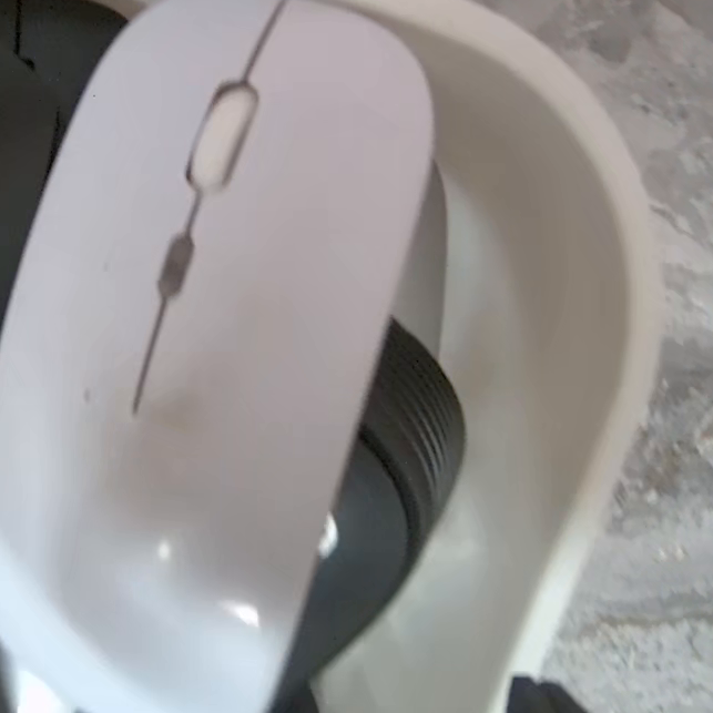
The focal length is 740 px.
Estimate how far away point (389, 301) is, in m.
0.10
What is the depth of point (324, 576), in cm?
13.8
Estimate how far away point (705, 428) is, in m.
0.19
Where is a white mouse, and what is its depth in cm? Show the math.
Location: (237, 180)
Endpoints: (8, 308), (360, 413)
Apparent size = √((360 - 8)² + (413 - 308)²) = 367 px
True size ≈ 5.3 cm
Depth = focal length · true size / apparent size = 740 · 5.3 / 367 = 10.7 cm
